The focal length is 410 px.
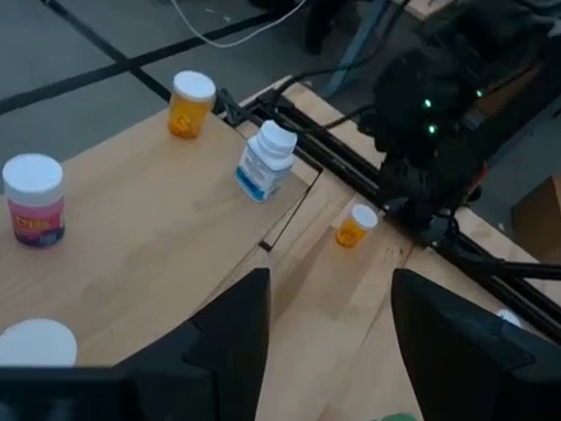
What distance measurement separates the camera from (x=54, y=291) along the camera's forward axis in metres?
0.333

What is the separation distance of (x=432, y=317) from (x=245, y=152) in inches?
15.11

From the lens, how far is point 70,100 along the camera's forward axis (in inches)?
70.76

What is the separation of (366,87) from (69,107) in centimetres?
175.8

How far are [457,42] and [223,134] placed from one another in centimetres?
28.4

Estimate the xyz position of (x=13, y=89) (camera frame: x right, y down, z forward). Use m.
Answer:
(-1.086, -0.490, 1.720)

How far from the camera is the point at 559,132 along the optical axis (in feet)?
12.208

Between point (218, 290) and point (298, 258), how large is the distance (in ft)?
0.843

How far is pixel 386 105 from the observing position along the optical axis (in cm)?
45.6

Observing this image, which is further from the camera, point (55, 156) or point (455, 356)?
point (55, 156)

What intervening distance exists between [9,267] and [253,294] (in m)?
0.322

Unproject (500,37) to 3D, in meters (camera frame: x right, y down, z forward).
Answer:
(0.216, -0.170, 0.397)

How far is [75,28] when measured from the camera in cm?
209.8

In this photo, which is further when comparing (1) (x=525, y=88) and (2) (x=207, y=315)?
(1) (x=525, y=88)

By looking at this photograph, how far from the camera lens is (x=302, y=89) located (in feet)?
3.044

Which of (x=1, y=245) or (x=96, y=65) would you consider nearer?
(x=1, y=245)

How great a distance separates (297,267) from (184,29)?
221.2 cm

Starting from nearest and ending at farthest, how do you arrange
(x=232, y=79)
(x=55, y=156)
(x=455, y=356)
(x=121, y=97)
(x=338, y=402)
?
(x=455, y=356) < (x=338, y=402) < (x=55, y=156) < (x=121, y=97) < (x=232, y=79)

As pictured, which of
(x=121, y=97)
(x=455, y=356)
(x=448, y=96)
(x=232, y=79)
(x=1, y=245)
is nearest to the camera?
(x=455, y=356)

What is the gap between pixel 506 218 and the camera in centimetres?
250.6

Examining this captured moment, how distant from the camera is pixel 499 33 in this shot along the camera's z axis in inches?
15.65

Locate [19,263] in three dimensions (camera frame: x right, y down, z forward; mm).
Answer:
(-209, 43, 336)

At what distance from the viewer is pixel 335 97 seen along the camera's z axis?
8.132 feet
